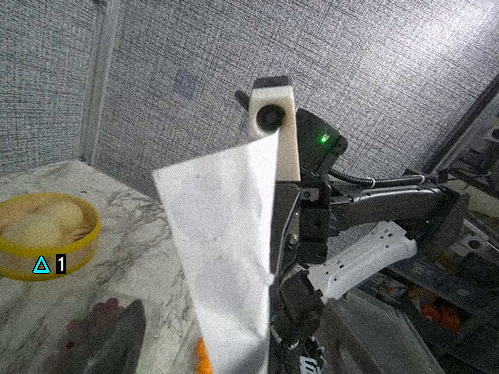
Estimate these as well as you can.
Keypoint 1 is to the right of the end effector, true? no
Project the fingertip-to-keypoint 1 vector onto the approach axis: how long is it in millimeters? Looks like 189 mm.
